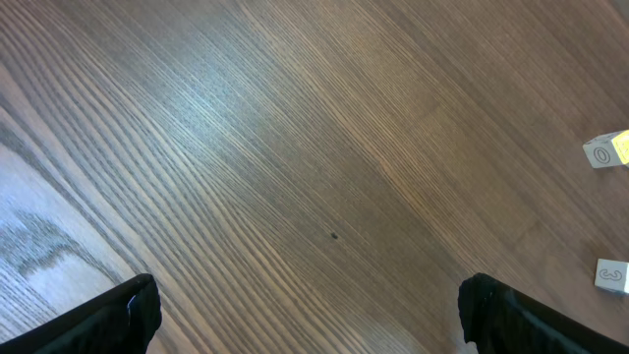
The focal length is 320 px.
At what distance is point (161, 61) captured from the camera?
27.8cm

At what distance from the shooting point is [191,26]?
0.940 ft

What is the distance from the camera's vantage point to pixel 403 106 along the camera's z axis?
32.1 centimetres

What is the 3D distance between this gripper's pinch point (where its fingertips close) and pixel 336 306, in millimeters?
208

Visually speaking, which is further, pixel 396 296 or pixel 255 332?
pixel 396 296

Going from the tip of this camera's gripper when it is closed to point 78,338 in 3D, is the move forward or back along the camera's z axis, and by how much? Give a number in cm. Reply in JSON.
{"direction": "back", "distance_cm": 3.1}

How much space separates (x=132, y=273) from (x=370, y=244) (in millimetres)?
204

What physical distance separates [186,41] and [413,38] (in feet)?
0.738

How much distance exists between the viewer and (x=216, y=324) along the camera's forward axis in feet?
0.866

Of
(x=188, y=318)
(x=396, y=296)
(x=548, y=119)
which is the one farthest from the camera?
(x=548, y=119)

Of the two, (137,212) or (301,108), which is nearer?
(137,212)

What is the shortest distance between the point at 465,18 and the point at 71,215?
0.426 m

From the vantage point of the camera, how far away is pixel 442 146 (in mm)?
326

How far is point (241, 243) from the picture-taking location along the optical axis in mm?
275

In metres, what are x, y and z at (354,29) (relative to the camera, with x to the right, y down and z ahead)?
(0.039, -0.150, 0.320)

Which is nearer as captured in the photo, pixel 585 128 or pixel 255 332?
pixel 255 332

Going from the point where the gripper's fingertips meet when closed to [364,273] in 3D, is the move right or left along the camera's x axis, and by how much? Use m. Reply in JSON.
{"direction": "right", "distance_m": 0.046}

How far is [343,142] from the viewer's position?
0.304 m

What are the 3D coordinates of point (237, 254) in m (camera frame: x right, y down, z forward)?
(-0.067, 0.065, 0.273)

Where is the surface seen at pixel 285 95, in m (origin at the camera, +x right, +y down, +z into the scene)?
(-0.028, -0.077, 0.297)

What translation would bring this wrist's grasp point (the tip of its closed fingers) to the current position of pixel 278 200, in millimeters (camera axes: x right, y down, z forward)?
(-32, -14, 190)

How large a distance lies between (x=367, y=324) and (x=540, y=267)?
0.199 meters

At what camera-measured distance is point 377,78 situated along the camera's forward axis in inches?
12.56

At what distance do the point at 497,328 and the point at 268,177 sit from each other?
227mm

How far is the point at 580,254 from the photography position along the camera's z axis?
346 mm

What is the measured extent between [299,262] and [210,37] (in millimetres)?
218

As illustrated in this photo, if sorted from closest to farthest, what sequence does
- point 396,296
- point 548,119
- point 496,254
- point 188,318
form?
1. point 188,318
2. point 396,296
3. point 496,254
4. point 548,119
